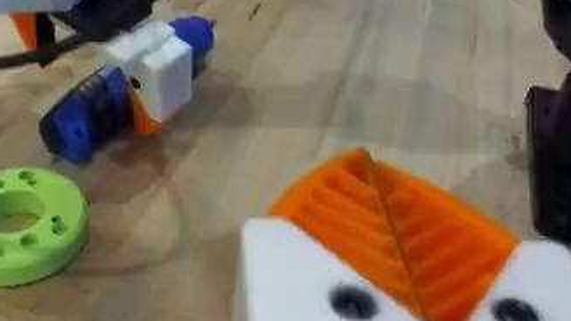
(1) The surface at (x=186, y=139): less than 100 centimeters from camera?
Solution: yes
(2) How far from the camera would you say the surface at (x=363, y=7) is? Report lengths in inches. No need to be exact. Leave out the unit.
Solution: 29
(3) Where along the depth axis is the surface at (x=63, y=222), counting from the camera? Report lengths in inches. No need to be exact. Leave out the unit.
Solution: 14
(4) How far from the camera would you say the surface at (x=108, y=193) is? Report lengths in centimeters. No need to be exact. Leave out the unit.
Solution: 42
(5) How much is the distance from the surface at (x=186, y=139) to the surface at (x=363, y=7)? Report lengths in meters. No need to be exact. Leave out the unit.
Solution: 0.33
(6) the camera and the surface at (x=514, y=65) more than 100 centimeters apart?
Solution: no
